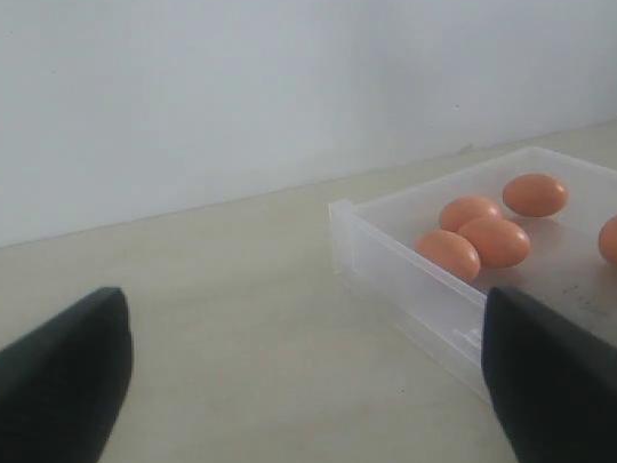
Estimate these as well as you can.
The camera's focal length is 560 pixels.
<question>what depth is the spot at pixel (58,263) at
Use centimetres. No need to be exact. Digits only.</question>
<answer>61</answer>
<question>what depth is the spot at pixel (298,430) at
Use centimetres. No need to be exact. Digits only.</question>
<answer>37</answer>
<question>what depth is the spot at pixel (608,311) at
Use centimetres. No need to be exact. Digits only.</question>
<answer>42</answer>
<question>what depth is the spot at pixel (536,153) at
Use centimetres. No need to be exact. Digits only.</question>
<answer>56</answer>
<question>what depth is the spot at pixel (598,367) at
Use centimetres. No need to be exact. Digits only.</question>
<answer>8</answer>
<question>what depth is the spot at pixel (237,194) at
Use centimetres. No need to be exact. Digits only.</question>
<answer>71</answer>
